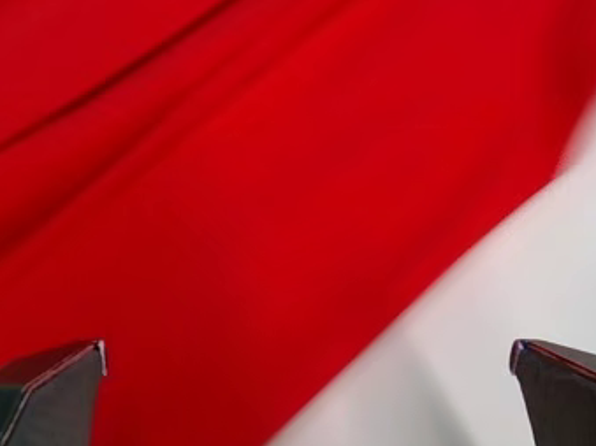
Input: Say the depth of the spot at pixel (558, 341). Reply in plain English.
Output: Estimated at 140 millimeters.
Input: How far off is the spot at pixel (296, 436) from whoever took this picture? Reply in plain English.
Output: Somewhere near 136 millimeters.
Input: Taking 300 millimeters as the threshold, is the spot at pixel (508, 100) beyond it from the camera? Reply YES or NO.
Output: NO.
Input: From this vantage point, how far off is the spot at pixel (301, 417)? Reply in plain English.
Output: That's 138 millimeters.
